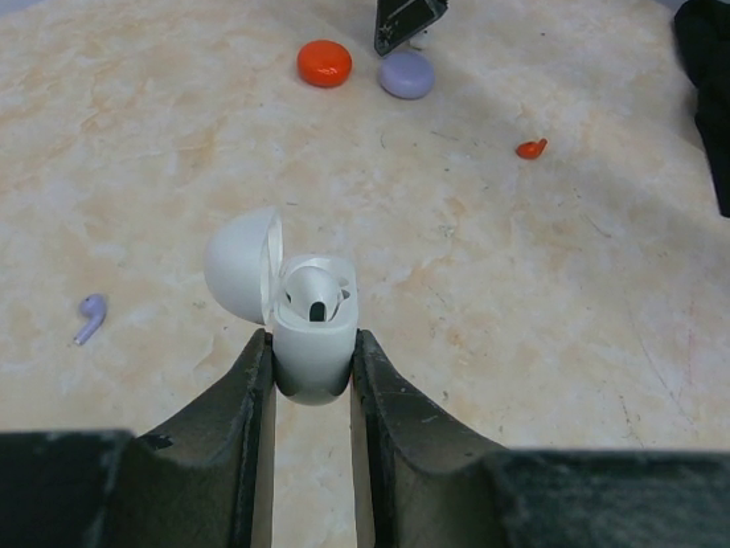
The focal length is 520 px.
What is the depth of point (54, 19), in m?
0.481
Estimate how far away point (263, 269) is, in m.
0.121
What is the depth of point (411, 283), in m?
0.360
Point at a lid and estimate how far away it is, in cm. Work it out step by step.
Pixel: (243, 257)
Endpoints: (231, 312), (253, 211)
Size in the image = √((253 - 231)² + (312 - 211)²) = 103 px
Actual size ≈ 2.6 cm
Distance from the camera = focal length · actual size / size in the image = 520 · 2.6 / 103 = 13.1 cm
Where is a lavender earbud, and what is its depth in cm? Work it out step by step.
Pixel: (93, 306)
Endpoints: (88, 339), (95, 293)
Size in the image = √((95 - 88)² + (339 - 293)²) = 47 px
Actual size ≈ 2.9 cm
Distance from the camera = focal length · actual size / size in the image = 520 · 2.9 / 47 = 32.1 cm
